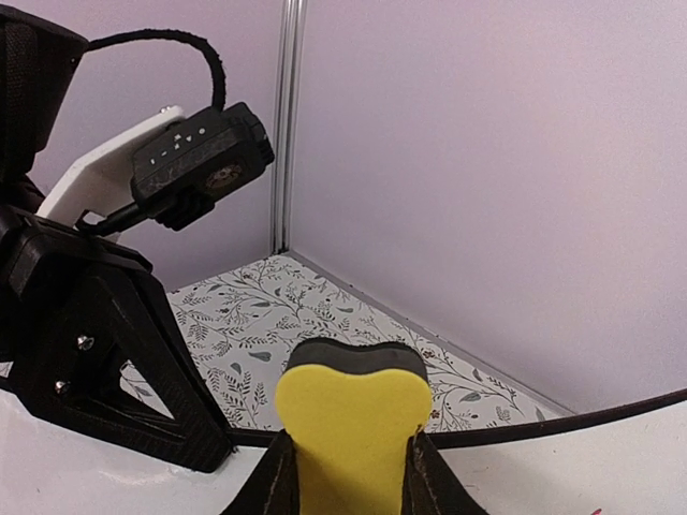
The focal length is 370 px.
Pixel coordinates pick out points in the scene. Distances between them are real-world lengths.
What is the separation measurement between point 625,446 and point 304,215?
2.151 feet

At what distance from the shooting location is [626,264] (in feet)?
1.101

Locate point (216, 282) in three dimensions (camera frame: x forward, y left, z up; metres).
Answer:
(0.606, 0.223, -0.047)

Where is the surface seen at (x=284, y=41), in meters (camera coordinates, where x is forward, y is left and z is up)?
(0.589, 0.111, 0.394)

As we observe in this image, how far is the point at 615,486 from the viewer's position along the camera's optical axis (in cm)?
10.9

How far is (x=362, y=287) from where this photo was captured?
65.6 centimetres

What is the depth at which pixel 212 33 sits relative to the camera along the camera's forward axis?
19.48 inches

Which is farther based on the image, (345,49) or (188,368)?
(345,49)

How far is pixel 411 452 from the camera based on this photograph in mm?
80

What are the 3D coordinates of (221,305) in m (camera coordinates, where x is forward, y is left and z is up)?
(0.553, 0.195, -0.078)

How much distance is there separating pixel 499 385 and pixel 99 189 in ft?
1.628

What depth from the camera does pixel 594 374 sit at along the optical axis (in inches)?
15.33

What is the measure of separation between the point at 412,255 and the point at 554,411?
12.38 inches

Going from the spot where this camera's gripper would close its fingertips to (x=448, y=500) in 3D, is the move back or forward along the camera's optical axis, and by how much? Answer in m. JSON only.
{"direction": "back", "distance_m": 0.034}

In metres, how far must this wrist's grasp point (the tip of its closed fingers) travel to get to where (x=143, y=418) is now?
0.079

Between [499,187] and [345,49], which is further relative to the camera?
[345,49]

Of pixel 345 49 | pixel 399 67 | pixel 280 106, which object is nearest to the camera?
pixel 399 67

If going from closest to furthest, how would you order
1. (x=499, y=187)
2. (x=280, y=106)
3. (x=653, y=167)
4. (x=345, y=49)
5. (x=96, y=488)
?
(x=96, y=488) → (x=653, y=167) → (x=499, y=187) → (x=345, y=49) → (x=280, y=106)

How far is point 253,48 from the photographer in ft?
1.846

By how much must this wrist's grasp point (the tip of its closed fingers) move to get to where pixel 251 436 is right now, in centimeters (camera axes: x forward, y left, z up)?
(2.1, 3.4, -1.1)

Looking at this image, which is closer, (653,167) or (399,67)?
(653,167)

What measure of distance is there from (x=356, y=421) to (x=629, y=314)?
428 mm

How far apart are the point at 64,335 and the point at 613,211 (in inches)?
18.45

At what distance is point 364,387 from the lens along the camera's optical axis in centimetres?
8.1

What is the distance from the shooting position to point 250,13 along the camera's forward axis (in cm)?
52.4

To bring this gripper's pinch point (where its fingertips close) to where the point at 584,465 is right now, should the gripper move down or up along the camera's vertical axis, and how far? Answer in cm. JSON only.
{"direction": "down", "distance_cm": 3.4}

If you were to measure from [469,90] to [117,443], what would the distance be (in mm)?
487
